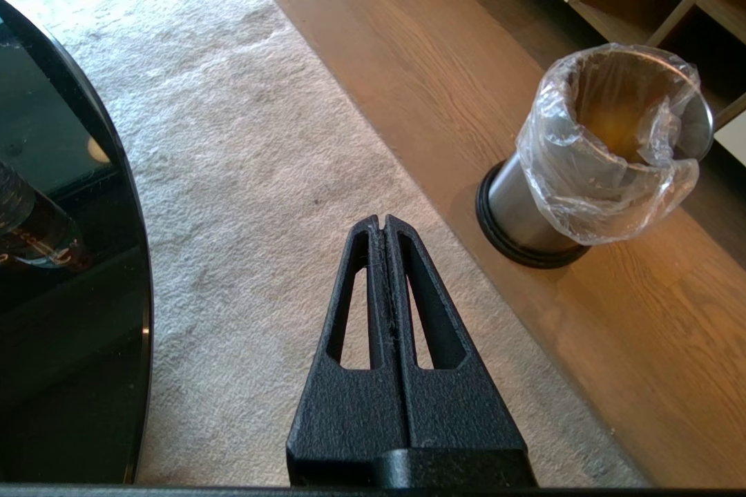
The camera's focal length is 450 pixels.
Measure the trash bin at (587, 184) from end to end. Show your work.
True size ≈ 36.2 cm
Opposite edges: (539, 267), (665, 52)
Size in the image = √((665 − 539)² + (267 − 52)²) = 249 px
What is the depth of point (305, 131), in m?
0.888
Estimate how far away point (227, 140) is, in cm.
87.4
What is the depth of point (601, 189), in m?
0.553
